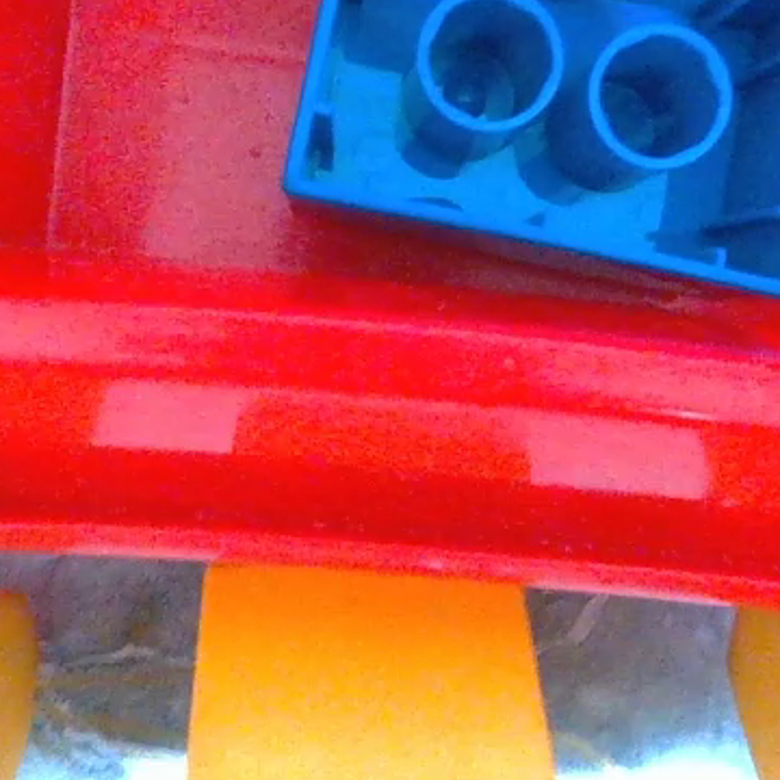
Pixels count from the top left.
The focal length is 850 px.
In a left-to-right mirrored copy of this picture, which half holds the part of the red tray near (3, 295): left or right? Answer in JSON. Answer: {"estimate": "right"}
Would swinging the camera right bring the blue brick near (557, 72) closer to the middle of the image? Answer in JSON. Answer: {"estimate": "yes"}
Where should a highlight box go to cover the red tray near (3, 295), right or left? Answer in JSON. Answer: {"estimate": "left"}
